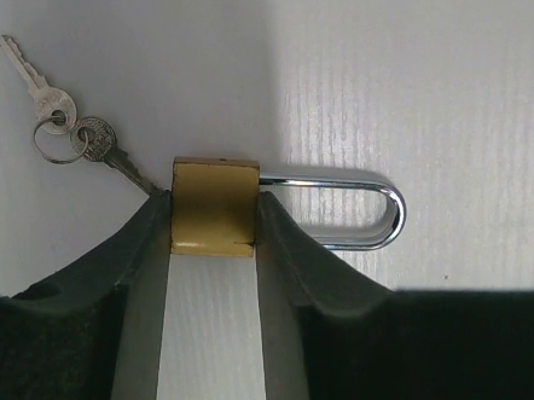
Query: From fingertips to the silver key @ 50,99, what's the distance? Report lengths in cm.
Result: My estimate: 6.0cm.
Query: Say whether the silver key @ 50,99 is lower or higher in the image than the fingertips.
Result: In the image, the silver key @ 50,99 appears higher than the fingertips.
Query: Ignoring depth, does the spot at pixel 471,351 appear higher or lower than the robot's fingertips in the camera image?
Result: The spot at pixel 471,351 is lower in the camera image.
